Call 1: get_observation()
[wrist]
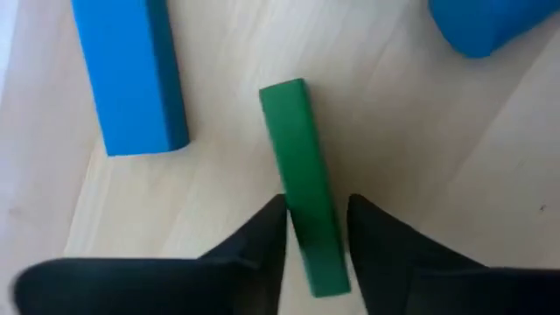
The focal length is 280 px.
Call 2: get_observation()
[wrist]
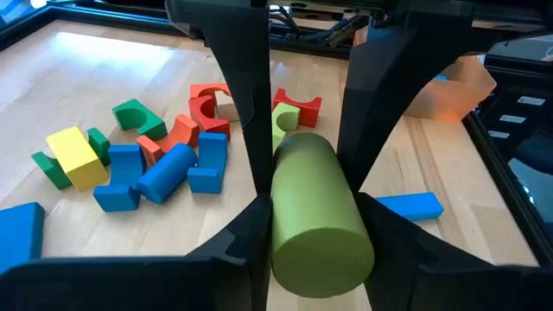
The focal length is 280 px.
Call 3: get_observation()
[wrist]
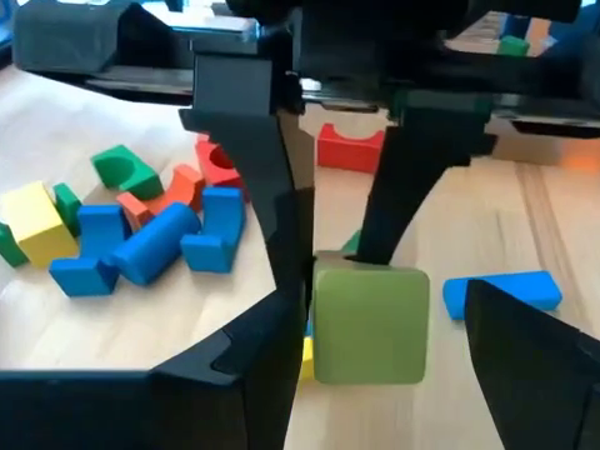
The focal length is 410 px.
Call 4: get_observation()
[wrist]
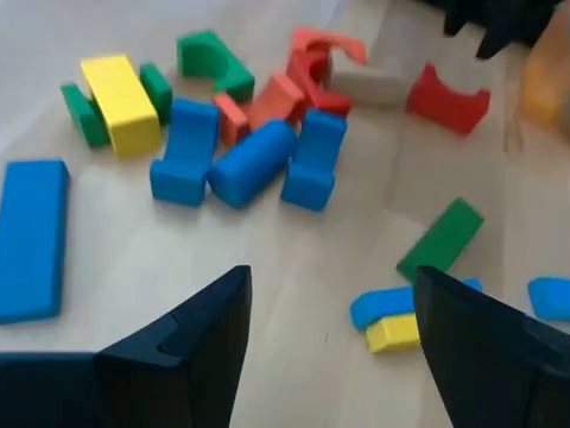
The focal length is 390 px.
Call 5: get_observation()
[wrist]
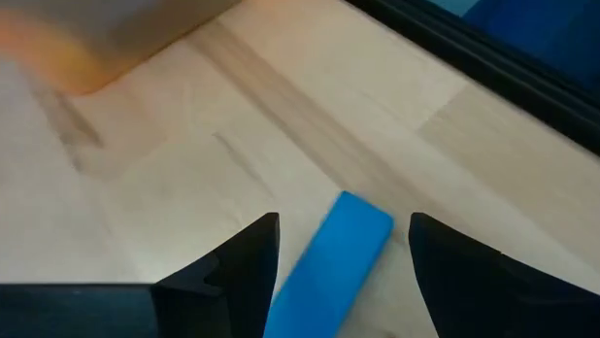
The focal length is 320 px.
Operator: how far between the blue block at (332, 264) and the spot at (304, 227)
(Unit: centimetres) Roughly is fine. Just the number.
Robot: 3
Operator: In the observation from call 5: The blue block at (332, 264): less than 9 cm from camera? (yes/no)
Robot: No
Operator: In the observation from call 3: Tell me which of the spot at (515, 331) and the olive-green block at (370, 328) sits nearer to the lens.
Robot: spot at (515, 331)
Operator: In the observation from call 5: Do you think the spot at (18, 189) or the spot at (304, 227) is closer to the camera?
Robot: spot at (304, 227)
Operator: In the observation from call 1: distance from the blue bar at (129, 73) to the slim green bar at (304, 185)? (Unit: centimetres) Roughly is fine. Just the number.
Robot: 7
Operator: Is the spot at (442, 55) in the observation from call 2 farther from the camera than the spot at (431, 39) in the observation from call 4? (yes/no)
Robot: No
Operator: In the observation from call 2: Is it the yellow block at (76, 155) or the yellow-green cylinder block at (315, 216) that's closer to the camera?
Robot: yellow-green cylinder block
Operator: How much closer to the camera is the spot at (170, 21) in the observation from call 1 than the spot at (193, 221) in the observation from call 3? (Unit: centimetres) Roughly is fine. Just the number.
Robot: 20
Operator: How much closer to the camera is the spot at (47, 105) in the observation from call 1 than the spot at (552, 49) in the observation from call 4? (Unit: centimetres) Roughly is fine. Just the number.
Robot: 22
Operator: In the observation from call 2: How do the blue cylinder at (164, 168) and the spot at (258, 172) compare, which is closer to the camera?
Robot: spot at (258, 172)
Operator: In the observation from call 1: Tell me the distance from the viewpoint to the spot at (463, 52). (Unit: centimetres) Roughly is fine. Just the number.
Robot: 9
